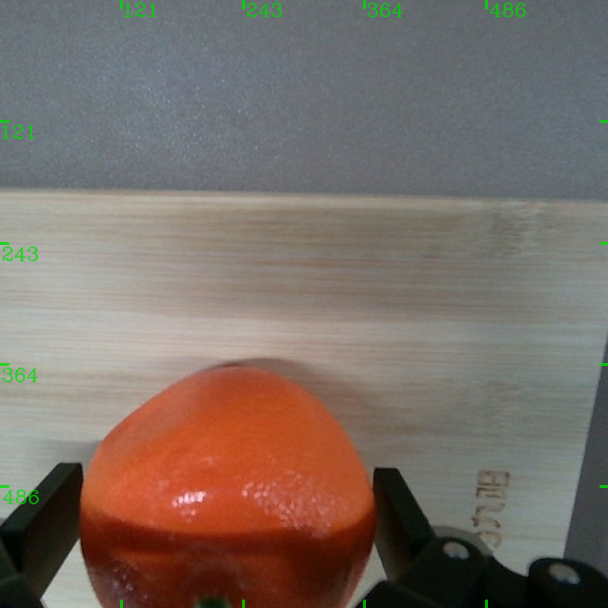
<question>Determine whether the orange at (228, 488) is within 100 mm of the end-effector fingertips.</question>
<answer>yep</answer>
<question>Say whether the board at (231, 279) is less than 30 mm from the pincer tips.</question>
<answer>nope</answer>
